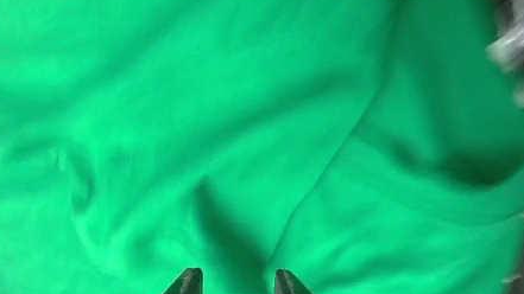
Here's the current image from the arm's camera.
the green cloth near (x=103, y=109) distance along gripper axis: 12.6 centimeters.
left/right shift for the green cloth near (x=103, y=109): Left: 7.3 centimeters.
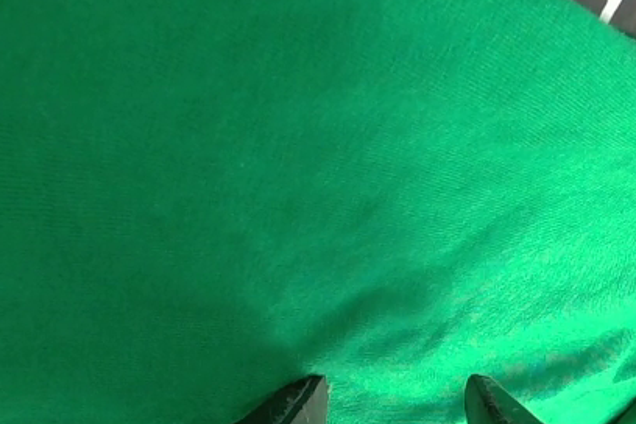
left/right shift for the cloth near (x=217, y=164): Left: 2.6 centimeters.
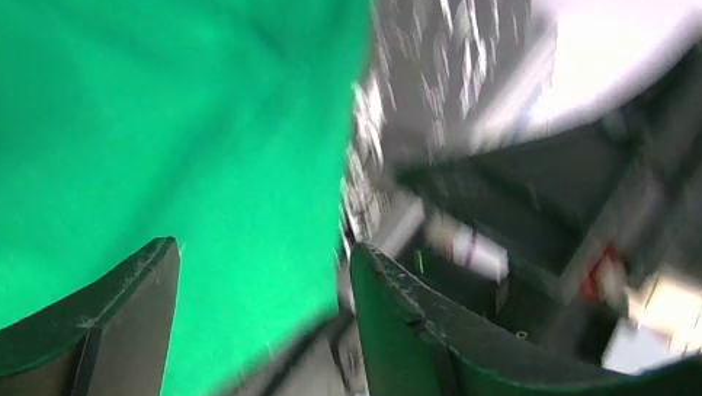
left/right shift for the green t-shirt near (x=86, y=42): Left: 5.9 centimeters.
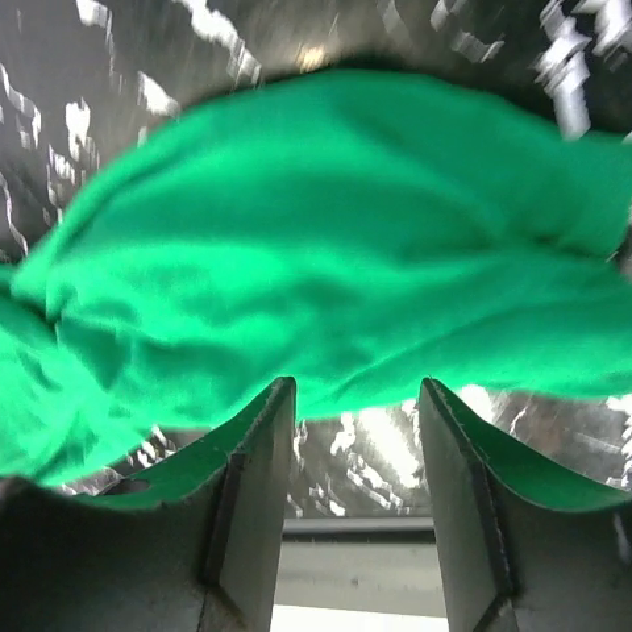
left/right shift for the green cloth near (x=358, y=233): Right: 0.1 centimeters.
